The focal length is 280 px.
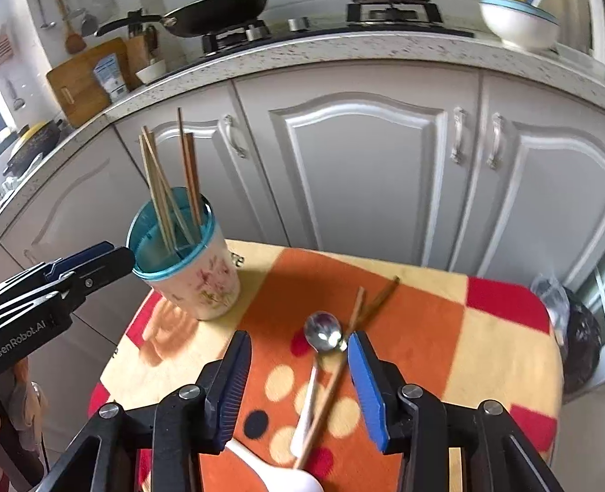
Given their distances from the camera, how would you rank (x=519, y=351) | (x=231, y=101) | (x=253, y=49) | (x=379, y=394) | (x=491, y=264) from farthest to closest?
(x=491, y=264), (x=231, y=101), (x=253, y=49), (x=519, y=351), (x=379, y=394)

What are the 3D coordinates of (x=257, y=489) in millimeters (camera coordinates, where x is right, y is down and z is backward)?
(-44, 240, -195)

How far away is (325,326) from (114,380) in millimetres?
322

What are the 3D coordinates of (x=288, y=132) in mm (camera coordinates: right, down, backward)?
(-27, -227, -526)

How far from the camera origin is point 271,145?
0.562 meters

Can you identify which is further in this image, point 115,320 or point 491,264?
point 115,320

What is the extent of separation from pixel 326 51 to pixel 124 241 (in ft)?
2.510

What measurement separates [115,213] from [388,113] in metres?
0.774

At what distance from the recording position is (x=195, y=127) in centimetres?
57.7

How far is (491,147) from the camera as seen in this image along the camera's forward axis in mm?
388

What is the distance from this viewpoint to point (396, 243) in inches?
25.85

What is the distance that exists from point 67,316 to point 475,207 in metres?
0.630

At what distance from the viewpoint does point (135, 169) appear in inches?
29.33

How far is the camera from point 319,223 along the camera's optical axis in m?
0.698

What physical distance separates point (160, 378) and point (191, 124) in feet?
1.763

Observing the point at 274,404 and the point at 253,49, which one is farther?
the point at 253,49

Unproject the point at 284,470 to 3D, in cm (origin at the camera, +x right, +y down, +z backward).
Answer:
(-1.5, 21.1, -20.1)

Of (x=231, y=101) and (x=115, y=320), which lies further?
(x=115, y=320)

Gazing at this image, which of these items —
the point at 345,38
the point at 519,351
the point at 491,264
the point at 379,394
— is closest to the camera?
the point at 379,394

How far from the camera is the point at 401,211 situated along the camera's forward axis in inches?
22.88

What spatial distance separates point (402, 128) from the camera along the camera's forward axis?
17.28 inches

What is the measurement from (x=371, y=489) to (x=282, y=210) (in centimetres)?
62.6

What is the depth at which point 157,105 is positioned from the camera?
541 millimetres
